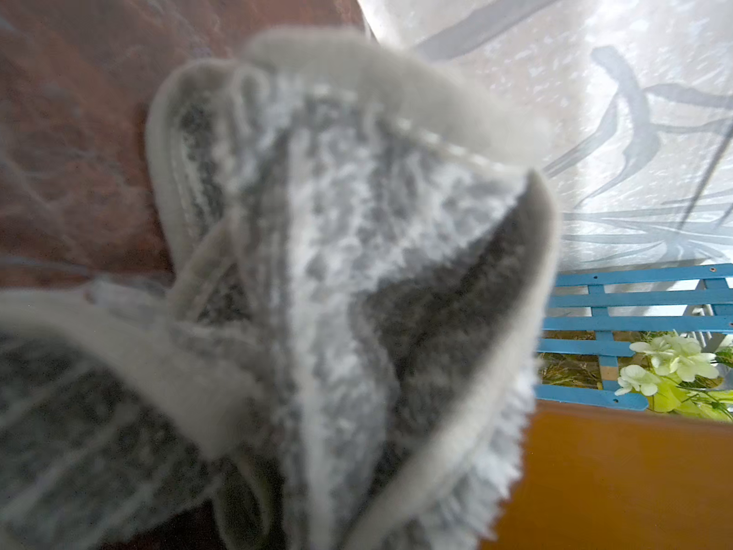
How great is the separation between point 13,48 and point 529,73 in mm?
301

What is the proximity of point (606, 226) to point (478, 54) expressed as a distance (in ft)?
1.084

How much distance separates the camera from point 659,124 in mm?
296

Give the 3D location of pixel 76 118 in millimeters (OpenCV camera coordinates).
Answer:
(-62, -31, 60)

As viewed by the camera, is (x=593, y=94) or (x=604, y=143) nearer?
(x=593, y=94)

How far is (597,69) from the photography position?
251 mm

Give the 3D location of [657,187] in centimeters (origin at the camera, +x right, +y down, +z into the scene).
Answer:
(32.2, -9.1, 37.1)

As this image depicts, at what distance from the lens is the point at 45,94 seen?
0.183 feet

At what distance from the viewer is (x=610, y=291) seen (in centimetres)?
54.6

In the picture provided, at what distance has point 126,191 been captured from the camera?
6.7cm

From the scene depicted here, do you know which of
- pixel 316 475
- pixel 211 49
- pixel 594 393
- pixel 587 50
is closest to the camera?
pixel 316 475

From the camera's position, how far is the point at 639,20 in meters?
0.220

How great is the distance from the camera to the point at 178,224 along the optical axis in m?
0.075

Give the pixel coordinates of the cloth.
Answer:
[331,262]

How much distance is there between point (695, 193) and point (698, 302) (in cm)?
19.9

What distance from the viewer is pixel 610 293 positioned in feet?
1.788

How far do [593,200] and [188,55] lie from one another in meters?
0.451

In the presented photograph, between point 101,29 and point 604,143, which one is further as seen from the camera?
point 604,143
